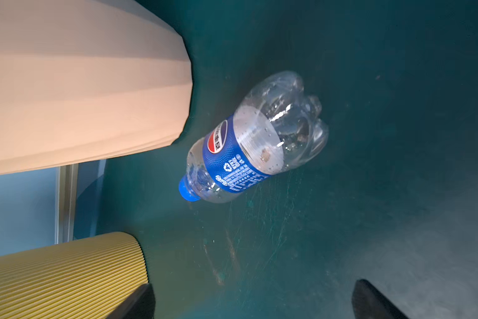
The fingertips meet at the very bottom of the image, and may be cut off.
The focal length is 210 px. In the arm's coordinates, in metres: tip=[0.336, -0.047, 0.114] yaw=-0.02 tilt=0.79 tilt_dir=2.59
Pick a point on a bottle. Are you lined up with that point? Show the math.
Bottle: pixel (274, 132)
Spot straight below the gripper: (326, 227)
Gap right in the picture: about -0.015 m
Gap up in the picture: about 0.070 m
Picture right, in the arm's axes = (cos(yaw), sin(yaw)) = (cos(-0.02), sin(-0.02)) = (1.000, -0.020)
Picture up, in the arm's axes = (-sin(yaw), cos(yaw)) = (0.020, 1.000)
Move = gap right * picture right + gap up * picture up = -0.015 * (1.000, -0.020) + 0.070 * (0.020, 1.000) = (-0.014, 0.070) m
Goal = tip + move = (0.336, -0.047) + (-0.014, 0.070) = (0.322, 0.023) m
Length of the move = sqrt((-0.014)^2 + 0.070^2) = 0.071 m
Lined up (within 0.02 m)? 0.071 >= 0.02, so no
